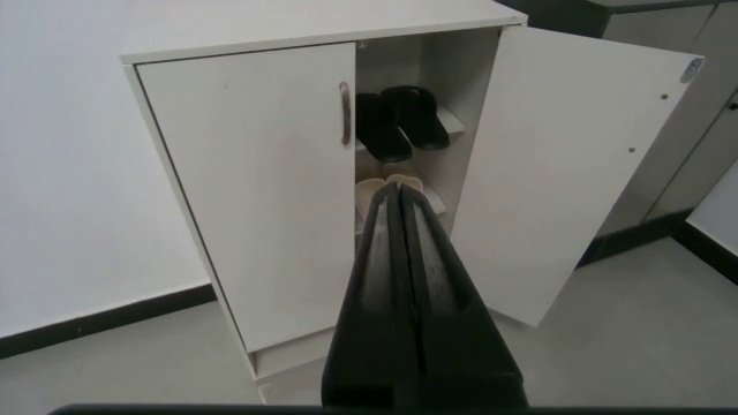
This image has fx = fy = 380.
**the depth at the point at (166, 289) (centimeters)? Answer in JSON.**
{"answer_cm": 107.7}

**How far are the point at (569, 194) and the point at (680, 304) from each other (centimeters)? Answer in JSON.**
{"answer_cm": 90.9}

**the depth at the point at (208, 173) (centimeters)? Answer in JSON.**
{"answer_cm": 54.7}

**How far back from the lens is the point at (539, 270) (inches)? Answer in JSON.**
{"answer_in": 33.6}

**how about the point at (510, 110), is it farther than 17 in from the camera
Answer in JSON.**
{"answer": true}

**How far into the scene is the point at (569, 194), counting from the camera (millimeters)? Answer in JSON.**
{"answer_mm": 713}

